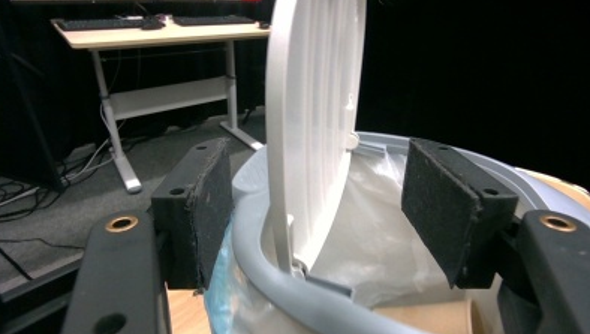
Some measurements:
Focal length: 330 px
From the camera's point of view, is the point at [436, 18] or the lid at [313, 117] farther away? The more distant is the point at [436, 18].
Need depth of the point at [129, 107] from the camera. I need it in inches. Approximately 72.7 inches.
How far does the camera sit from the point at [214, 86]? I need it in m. Somewhere near 2.185 meters.
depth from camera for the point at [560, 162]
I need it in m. Approximately 1.067 meters.
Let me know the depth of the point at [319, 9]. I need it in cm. 14.5 centimeters, roughly.
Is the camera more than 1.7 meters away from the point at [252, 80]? yes
